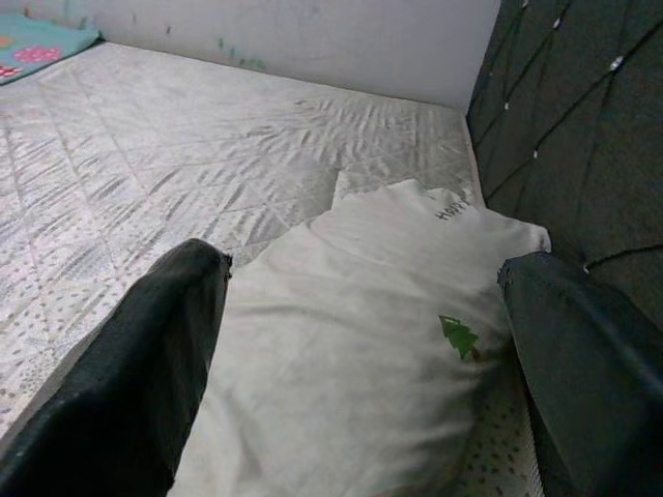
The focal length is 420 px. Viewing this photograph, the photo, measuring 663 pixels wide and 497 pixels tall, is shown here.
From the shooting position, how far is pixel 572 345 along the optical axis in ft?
0.246

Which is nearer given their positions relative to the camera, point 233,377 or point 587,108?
point 233,377

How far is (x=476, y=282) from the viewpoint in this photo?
447mm

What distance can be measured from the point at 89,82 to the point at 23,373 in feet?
3.031

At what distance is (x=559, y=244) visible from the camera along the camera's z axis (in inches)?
20.55

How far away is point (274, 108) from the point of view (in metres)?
1.138

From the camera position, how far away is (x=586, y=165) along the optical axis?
497 millimetres

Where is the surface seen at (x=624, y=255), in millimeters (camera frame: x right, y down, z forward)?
(274, 8, 395)

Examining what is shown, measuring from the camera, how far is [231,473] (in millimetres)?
291

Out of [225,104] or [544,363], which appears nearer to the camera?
[544,363]

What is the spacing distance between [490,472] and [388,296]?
8.92 inches

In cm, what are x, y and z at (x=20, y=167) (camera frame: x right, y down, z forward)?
(-57.5, -14.7, 78.3)

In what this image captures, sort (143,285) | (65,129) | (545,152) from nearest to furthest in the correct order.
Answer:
(143,285)
(545,152)
(65,129)

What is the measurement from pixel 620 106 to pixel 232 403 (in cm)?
49.1

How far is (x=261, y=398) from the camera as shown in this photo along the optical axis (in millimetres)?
329

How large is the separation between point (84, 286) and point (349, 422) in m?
0.446

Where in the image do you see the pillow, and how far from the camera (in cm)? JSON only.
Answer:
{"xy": [352, 352], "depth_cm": 36.0}

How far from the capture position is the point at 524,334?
0.309ft
